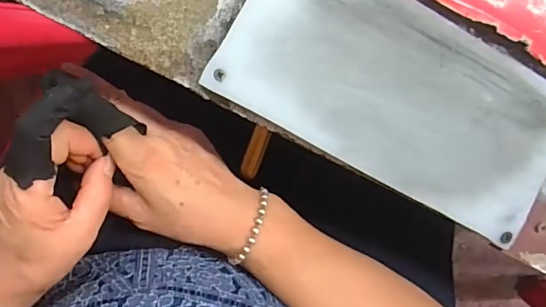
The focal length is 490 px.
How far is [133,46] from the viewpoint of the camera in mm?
254

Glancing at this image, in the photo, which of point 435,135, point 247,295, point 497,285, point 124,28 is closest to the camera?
point 124,28

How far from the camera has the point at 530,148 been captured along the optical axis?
29.0 centimetres

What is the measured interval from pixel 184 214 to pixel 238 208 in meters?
0.037

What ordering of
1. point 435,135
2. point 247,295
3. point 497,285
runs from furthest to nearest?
point 497,285 → point 247,295 → point 435,135

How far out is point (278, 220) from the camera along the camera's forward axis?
1.127 ft

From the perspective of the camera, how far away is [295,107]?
0.267m

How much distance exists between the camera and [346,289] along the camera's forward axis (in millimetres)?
347

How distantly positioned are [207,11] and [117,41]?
0.169 ft

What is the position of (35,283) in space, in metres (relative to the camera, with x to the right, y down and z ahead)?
(-0.149, 0.081, 0.293)

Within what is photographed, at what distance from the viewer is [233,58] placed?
256 mm

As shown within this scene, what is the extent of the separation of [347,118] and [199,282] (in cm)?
15.0

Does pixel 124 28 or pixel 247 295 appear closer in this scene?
pixel 124 28

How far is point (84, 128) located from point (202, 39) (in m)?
0.105

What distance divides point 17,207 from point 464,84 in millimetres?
261

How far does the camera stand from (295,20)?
0.255 m

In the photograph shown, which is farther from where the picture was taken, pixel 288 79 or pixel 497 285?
pixel 497 285

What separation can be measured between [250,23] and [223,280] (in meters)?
0.180

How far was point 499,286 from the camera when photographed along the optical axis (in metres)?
1.061

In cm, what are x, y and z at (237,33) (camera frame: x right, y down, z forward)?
(-1.9, -6.3, 25.3)

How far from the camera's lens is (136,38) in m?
0.254

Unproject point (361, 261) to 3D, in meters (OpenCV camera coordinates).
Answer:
(0.064, 0.080, 0.373)

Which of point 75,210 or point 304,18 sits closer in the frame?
point 304,18
